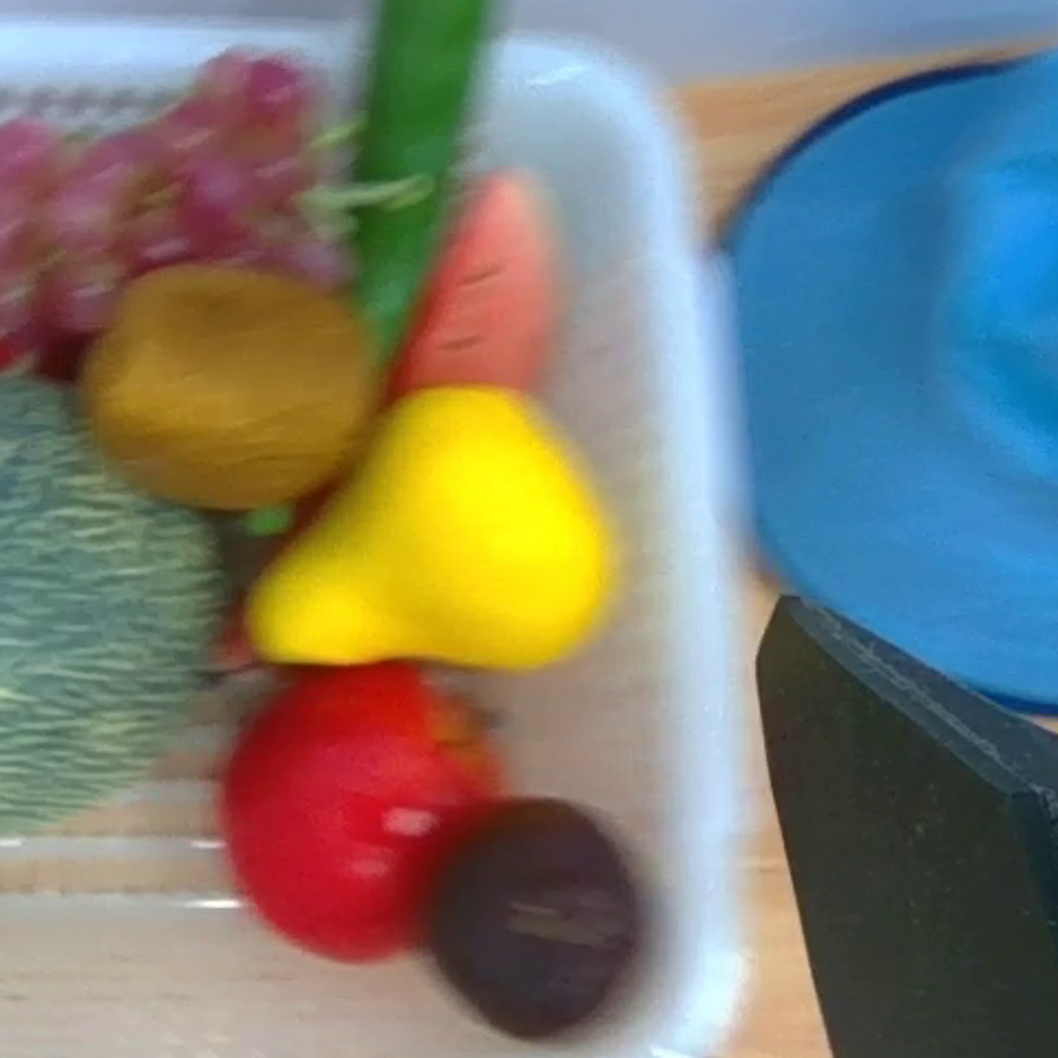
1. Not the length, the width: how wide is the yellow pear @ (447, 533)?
about 70 millimeters
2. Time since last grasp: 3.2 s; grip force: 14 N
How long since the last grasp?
The last grasp was 3.2 s ago.
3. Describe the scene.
A pale, see-through container on a wooden surface holds an assortment of fruit-like items, including a bunch of grapes and a pear. A round, wide-rimmed item sits to the right of the container, with a gripper finger in front of it. The picture is somewhat blurred.
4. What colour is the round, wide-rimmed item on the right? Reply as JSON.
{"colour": "blue"}
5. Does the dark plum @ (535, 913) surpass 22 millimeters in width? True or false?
true
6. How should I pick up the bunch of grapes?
Grip it gently and lift slowly so that none of the grapes are squashed or pulled off.
